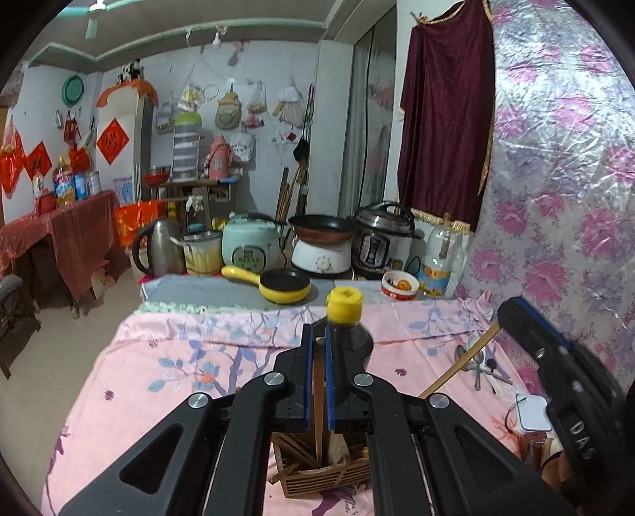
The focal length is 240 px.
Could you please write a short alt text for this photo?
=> A robot gripper reaches over a table with a floral cloth in a cluttered home kitchen.
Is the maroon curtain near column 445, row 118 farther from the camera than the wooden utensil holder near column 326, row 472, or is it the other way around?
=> The maroon curtain.
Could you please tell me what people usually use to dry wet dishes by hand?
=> A dish towel
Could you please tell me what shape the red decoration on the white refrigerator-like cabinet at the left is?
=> It is diamond-shaped.
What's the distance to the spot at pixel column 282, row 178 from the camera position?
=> 88 in.
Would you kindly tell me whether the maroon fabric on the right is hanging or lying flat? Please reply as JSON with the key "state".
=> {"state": "hanging"}
